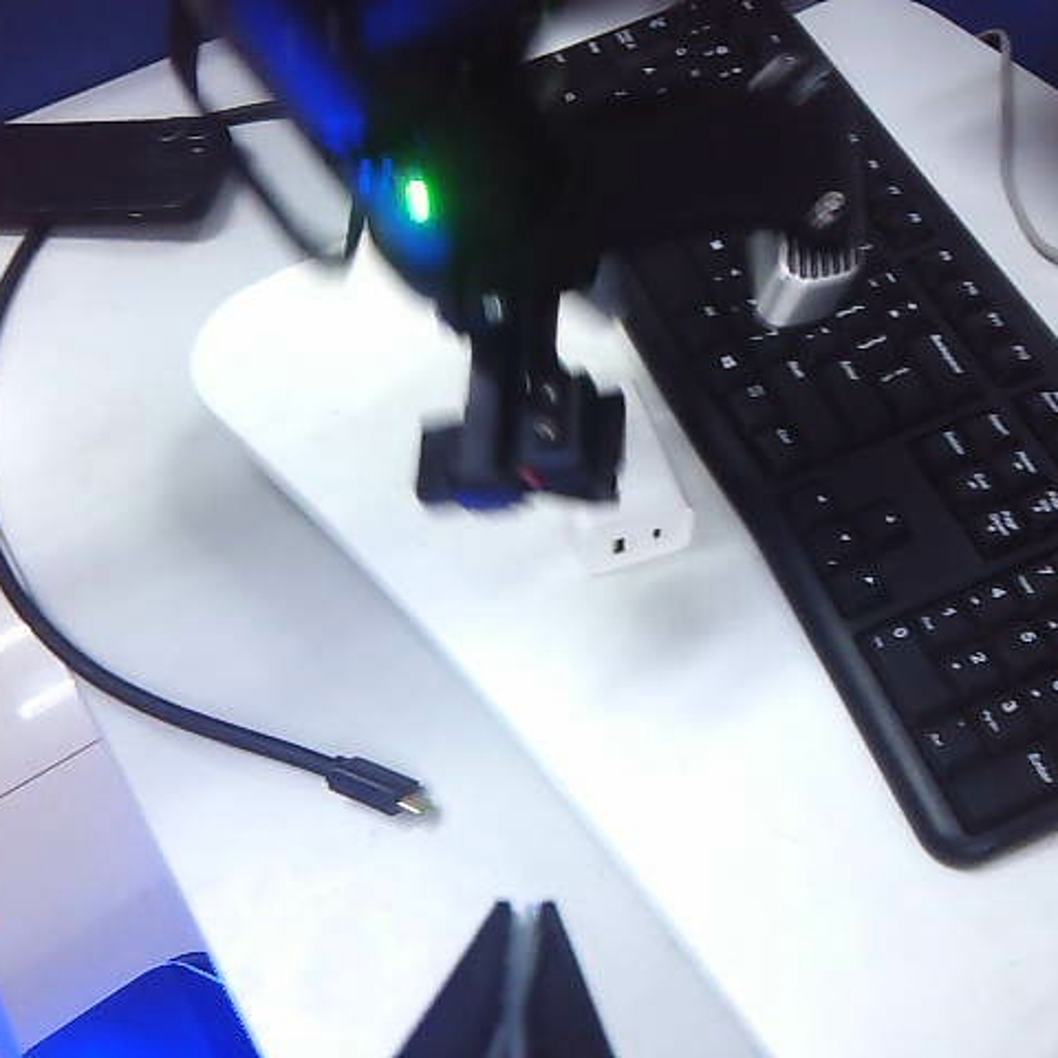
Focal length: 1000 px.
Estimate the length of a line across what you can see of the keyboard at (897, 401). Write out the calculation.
True size: about 15.0 cm
Endpoints: (731, 499), (1039, 318)
Size in the image = sqrt((1039 - 731)^2 + (499 - 318)^2) = 357 px
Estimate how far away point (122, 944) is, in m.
1.179
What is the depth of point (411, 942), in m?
0.353
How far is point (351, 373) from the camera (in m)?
0.451
